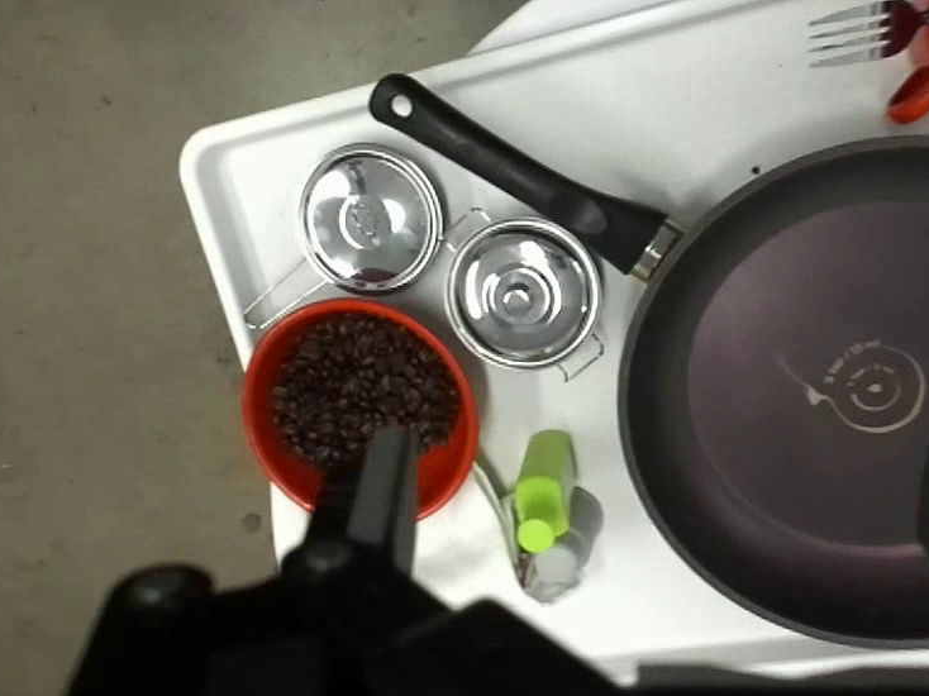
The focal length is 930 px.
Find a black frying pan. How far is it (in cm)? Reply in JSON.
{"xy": [919, 289], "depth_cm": 57.0}
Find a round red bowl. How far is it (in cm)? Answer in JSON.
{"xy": [446, 459], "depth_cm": 64.4}
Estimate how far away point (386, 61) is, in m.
1.38
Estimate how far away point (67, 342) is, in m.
1.60
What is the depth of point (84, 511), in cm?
169.5
